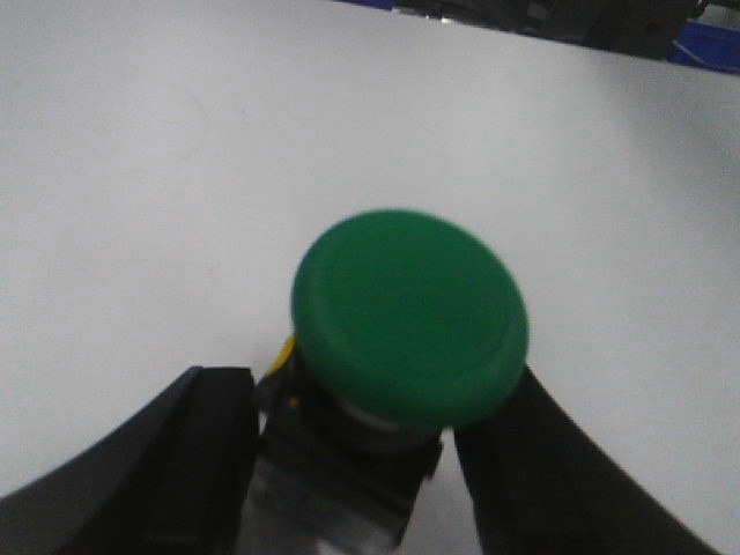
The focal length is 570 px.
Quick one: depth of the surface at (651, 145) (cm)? Somewhere near 27.6 centimetres.
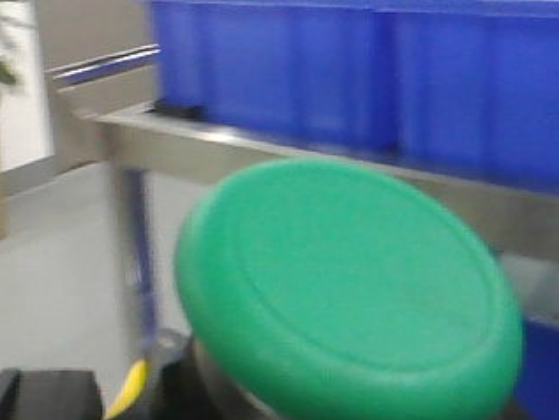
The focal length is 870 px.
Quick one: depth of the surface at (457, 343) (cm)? Somewhere near 9.2 centimetres.
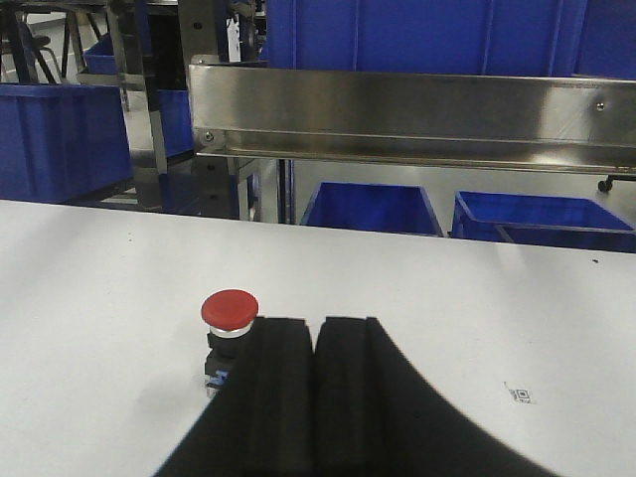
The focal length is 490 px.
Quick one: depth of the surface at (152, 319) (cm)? Somewhere near 42.7 centimetres.
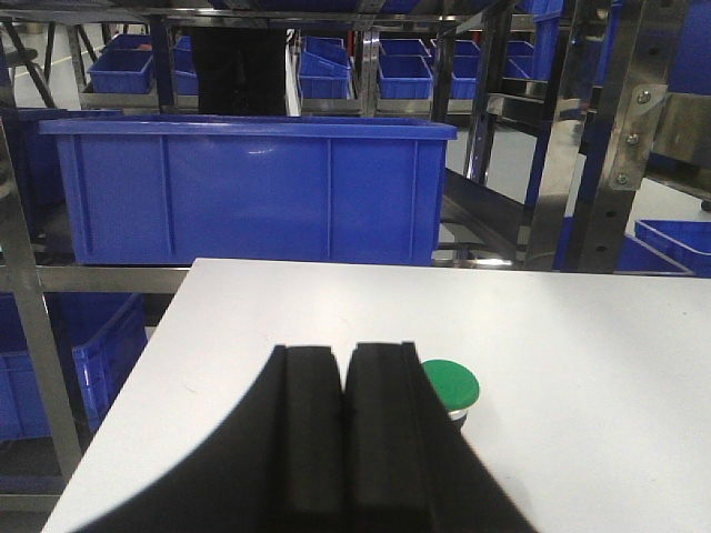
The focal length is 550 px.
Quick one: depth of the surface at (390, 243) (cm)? Somewhere near 66.2 centimetres.
